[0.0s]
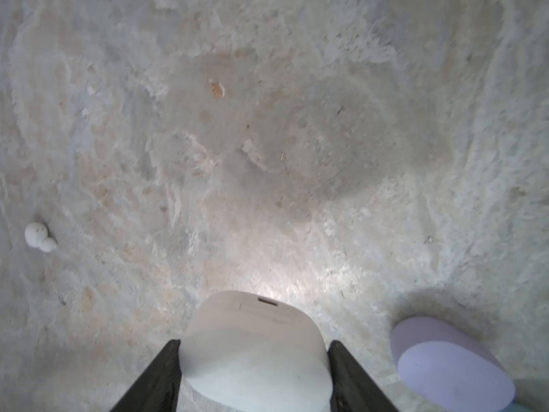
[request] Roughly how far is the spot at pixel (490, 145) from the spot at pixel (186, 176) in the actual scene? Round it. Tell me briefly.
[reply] Roughly 7 inches in a straight line.
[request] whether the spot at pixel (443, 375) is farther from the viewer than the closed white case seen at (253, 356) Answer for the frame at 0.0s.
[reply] Yes
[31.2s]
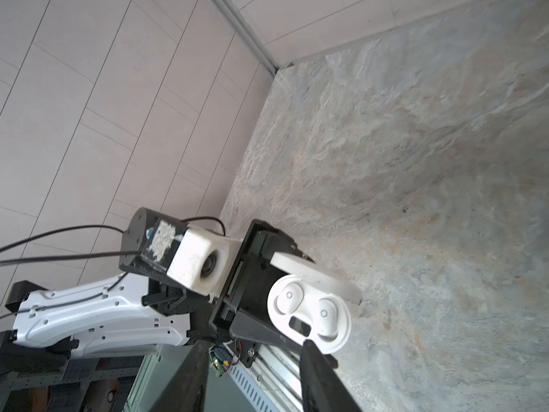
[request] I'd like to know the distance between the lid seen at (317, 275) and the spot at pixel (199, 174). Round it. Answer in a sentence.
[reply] My estimate is 28 inches.
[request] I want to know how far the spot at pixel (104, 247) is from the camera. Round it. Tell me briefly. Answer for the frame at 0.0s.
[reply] Around 7 inches.
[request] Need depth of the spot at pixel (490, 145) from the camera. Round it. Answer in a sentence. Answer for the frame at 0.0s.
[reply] Its depth is about 5 inches.
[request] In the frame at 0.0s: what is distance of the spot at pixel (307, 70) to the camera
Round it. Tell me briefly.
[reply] About 5 inches from the camera.
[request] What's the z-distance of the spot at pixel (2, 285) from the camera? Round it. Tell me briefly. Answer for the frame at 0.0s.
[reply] Depth: 9 inches.
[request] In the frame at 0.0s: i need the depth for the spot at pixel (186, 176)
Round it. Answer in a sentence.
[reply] That's 6 inches.
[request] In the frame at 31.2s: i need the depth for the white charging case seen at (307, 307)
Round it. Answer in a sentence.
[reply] The depth is 6 inches.
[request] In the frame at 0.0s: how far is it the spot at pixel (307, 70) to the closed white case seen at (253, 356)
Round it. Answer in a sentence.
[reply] I get 5 inches.
